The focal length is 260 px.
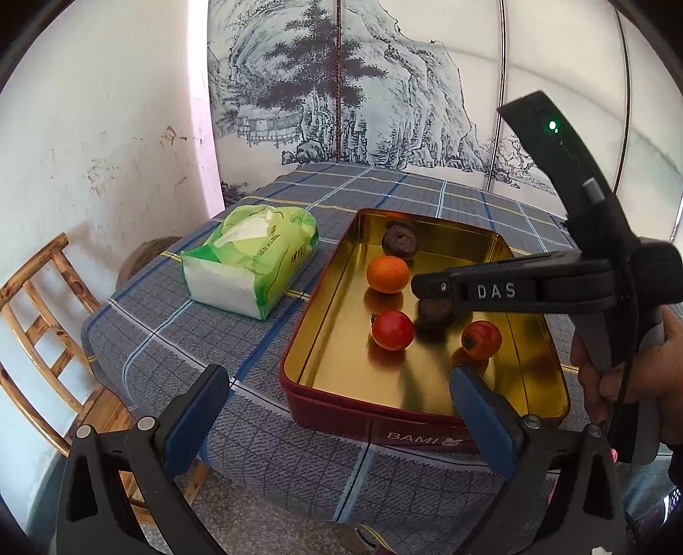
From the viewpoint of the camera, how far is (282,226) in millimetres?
235

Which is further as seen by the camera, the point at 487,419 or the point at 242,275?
the point at 242,275

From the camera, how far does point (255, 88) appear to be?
0.649m

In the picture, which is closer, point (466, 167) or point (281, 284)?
point (281, 284)

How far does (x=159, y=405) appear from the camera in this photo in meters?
0.148

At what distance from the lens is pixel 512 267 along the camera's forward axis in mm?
89

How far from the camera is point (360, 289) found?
0.253 meters

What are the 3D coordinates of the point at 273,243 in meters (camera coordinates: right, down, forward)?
(-0.056, -0.039, 0.215)

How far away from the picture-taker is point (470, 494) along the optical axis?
0.347ft

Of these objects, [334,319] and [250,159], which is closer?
[334,319]

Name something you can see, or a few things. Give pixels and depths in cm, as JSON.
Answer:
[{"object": "desk", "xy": [179, 341], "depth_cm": 19.5}]

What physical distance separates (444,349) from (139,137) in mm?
986

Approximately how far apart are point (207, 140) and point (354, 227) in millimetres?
900

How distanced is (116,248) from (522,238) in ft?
3.481

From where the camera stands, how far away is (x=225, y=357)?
0.188 meters

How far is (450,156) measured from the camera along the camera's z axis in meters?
0.674

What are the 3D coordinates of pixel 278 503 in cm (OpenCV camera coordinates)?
(-3.7, 12.9, 11.7)

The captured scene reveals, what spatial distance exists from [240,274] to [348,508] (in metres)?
0.180
